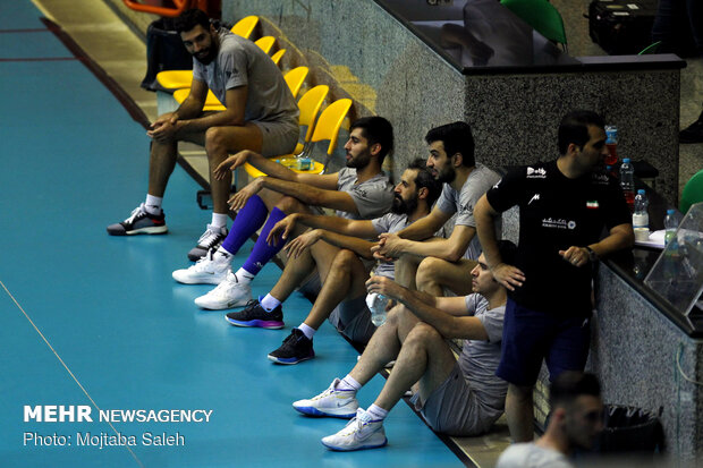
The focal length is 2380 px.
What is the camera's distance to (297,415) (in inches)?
472

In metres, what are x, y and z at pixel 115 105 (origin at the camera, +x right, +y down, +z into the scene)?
(-2.44, -1.32, 24.50)

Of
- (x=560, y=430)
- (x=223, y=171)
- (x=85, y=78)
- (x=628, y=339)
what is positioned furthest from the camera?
(x=85, y=78)

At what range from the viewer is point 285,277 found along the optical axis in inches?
548

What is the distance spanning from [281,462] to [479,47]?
3928mm

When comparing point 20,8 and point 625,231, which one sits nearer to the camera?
point 625,231

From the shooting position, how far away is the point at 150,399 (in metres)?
12.3

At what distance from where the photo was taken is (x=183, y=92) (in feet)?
65.2

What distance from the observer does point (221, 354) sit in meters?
13.6

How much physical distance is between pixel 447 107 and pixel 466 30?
1356 millimetres

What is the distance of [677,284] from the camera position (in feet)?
31.3

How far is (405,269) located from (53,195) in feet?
23.2

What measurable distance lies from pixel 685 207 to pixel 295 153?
605cm

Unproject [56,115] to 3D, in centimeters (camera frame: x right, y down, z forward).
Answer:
(-294, -118, 2364)

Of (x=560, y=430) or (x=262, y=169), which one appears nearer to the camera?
(x=560, y=430)

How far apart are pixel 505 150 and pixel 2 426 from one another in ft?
11.1

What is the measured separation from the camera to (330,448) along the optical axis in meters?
11.2

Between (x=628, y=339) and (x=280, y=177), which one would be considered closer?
(x=628, y=339)

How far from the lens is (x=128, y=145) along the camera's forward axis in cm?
2200

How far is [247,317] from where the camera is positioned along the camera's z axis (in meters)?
14.3

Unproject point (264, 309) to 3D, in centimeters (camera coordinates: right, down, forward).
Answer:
(-52, 45, 1420)

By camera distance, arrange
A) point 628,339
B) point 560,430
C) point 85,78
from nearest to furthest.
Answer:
point 560,430, point 628,339, point 85,78

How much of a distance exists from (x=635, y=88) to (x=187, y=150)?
9491 millimetres
